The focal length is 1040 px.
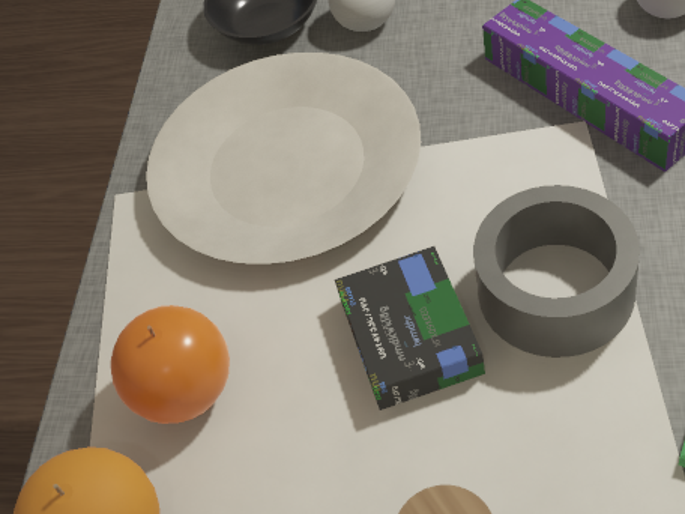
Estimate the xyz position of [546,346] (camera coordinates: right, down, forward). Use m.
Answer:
(0.129, 0.057, 0.663)

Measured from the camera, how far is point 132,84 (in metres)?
2.033

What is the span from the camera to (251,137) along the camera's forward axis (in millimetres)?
828

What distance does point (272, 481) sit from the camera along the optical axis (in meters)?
0.655

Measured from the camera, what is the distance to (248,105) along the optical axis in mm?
844

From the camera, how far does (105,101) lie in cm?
201.8

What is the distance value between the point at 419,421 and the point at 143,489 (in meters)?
0.175

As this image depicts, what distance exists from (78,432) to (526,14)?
17.95 inches

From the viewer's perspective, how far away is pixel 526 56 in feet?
2.596

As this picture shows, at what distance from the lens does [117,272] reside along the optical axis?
0.775 meters

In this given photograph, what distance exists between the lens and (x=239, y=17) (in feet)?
3.015

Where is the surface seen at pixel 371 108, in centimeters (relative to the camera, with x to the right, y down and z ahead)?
(2.3, -11.6, 81.4)

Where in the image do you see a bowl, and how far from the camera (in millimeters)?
(262,0), 927 millimeters
